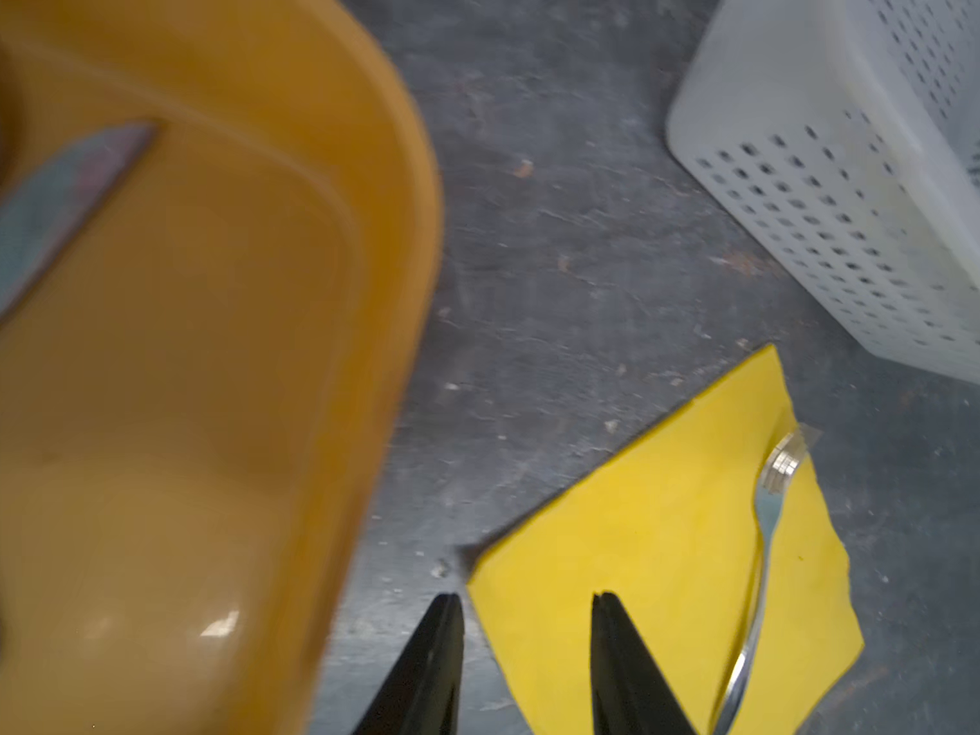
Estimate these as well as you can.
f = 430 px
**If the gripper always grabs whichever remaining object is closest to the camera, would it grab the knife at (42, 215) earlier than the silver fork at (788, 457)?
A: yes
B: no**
A

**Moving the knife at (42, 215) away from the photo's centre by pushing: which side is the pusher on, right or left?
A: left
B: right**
B

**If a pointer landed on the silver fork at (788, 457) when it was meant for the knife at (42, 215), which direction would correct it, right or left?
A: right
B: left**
B

